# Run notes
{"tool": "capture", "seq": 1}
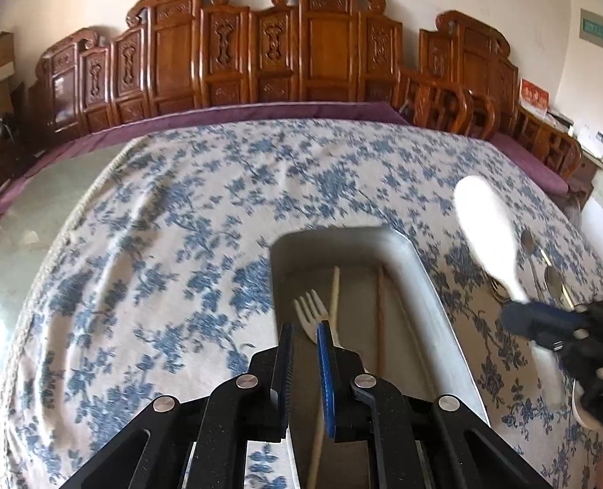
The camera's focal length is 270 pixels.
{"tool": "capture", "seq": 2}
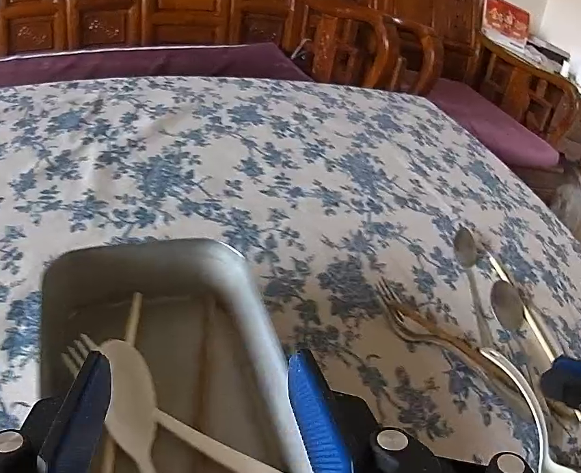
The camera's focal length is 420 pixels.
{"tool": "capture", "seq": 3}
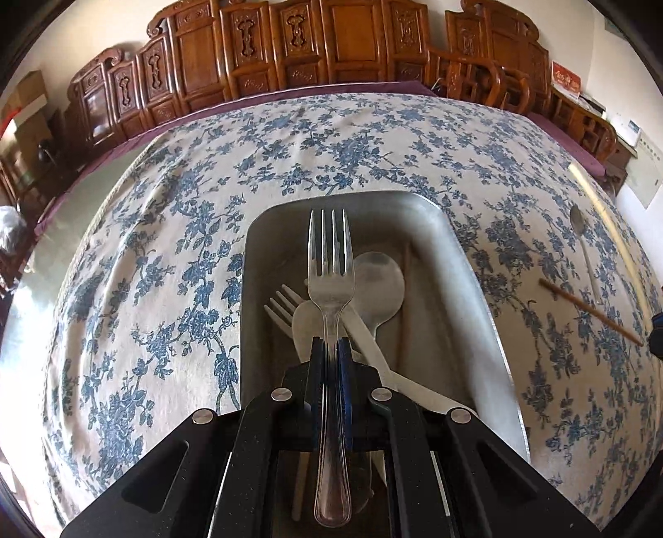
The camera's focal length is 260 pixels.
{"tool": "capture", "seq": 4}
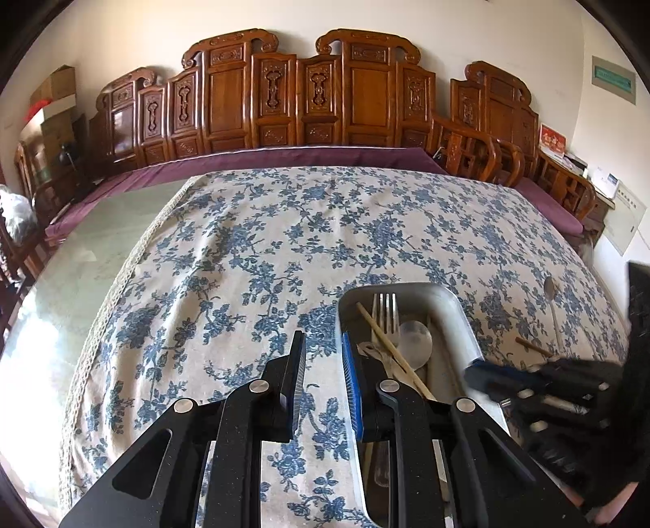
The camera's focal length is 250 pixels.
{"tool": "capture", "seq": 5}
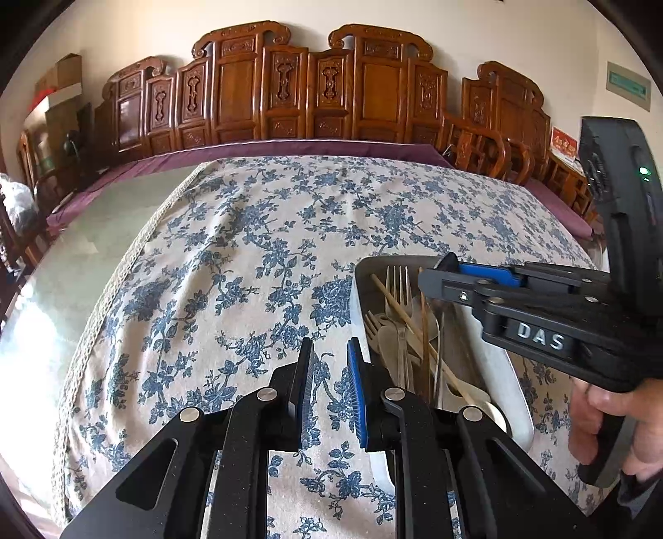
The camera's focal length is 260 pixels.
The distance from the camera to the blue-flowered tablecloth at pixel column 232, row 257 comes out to 31.2 cm.
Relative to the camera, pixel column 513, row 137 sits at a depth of 102.1 cm.
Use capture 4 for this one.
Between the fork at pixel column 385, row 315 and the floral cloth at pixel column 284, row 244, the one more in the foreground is the fork.
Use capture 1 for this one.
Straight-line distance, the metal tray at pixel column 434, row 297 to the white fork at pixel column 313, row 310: 10.1 cm.
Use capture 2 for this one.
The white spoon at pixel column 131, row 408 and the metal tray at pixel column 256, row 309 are 8.8 cm apart.
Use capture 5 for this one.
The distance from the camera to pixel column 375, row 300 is 24.6 cm.
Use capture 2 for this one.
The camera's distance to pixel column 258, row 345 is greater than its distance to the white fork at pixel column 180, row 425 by 3.6 cm.
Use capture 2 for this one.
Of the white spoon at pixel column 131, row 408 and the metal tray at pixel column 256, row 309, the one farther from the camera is the metal tray.
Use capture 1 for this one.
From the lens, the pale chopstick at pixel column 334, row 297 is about 23.9 cm away.
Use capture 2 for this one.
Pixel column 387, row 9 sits 130.7 cm from the camera.
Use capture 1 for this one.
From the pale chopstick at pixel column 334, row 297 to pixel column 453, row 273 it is 14.4 cm.
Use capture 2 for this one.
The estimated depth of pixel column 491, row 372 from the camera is 29.2 cm.
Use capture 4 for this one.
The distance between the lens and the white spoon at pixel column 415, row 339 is 22.8 cm.
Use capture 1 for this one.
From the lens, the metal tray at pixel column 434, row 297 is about 18.2 cm away.
